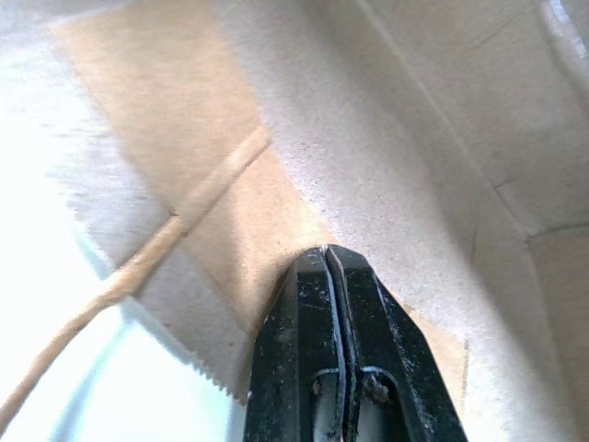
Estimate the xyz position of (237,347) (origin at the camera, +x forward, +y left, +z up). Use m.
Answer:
(0.081, 0.012, -0.028)

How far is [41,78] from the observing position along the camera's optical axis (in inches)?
2.99

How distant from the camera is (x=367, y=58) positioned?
0.159m

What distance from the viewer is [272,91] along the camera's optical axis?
0.120 m

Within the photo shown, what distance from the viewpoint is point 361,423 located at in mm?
63

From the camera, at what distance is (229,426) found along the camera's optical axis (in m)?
0.078

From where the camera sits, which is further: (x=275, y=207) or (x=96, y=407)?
(x=275, y=207)

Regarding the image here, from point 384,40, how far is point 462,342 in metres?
0.132

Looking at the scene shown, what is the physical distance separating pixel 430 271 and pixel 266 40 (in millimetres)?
101

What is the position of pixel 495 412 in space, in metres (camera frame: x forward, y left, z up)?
(0.126, -0.072, -0.067)

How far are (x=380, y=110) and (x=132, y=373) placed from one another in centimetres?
13.3

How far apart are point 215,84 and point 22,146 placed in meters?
0.054

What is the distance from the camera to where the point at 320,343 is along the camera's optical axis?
2.52 inches

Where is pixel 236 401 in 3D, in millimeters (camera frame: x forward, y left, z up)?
(80, 12, -40)

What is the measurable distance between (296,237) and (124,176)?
49mm

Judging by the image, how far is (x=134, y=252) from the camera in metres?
0.074

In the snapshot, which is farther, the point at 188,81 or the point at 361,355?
the point at 188,81

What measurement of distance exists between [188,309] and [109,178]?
3.3cm

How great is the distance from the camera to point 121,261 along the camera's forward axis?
7.3 centimetres

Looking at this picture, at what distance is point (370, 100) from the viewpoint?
0.500 feet
